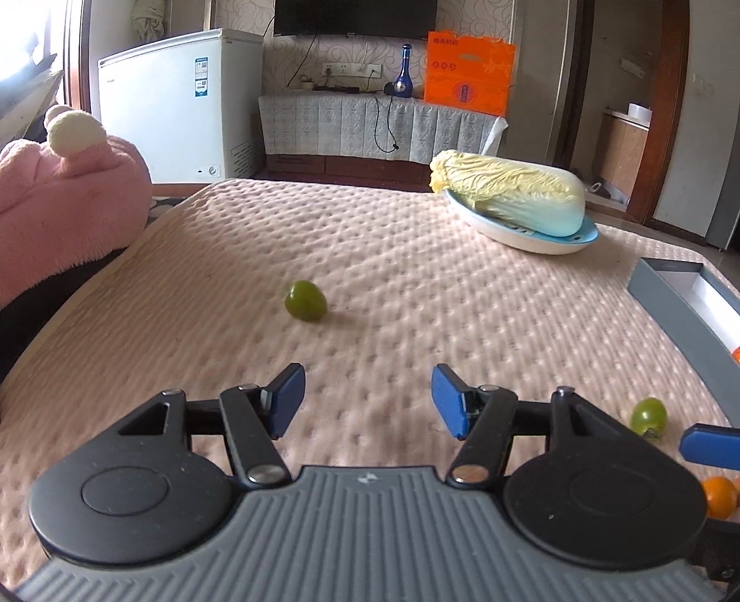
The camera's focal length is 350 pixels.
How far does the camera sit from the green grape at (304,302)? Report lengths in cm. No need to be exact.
The green grape at (304,302) sits about 23 centimeters away.

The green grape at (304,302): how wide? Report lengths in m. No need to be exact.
0.03 meters, roughly.

